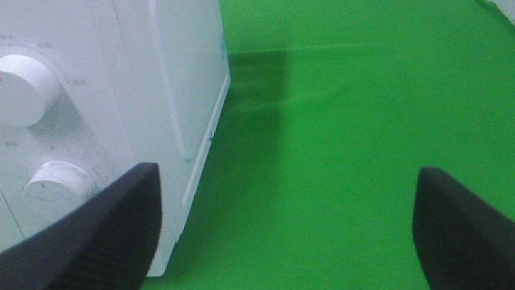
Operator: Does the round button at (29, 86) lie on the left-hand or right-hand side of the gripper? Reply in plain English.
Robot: To grasp the round button at (29, 86), the jaws have to slide left.
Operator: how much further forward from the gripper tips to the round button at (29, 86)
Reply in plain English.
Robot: To be level with the round button at (29, 86), the gripper must still advance 12.1cm.
